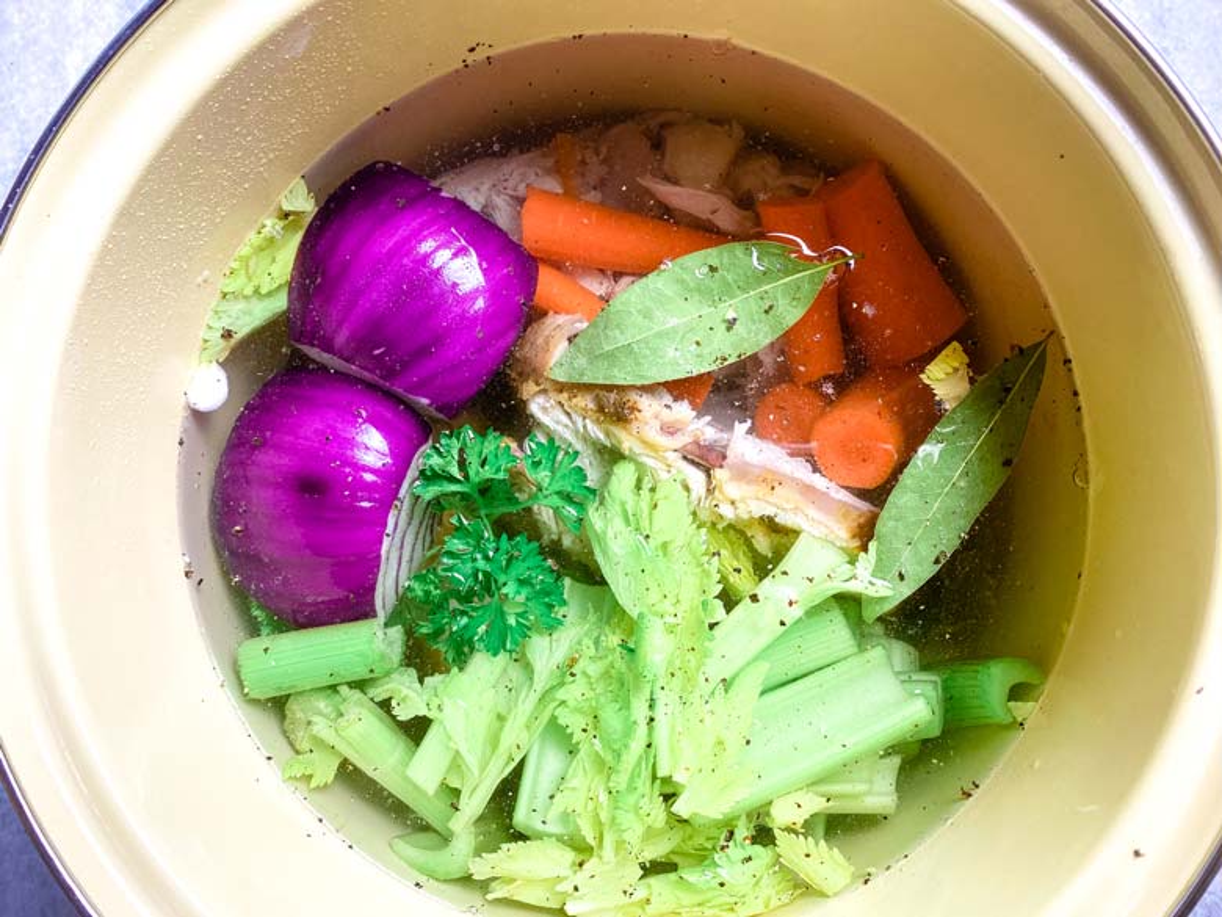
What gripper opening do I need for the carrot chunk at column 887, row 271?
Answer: 1.1 inches
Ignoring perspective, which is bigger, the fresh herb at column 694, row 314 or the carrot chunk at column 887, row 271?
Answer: the fresh herb
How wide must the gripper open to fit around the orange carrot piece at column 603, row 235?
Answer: 0.7 inches
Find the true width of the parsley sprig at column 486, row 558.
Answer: 1.9 inches
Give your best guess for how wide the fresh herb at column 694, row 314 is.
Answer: 1.3 inches
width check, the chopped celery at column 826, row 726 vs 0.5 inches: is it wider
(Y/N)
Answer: Y
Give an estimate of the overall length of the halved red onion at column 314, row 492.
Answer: 2.9 inches
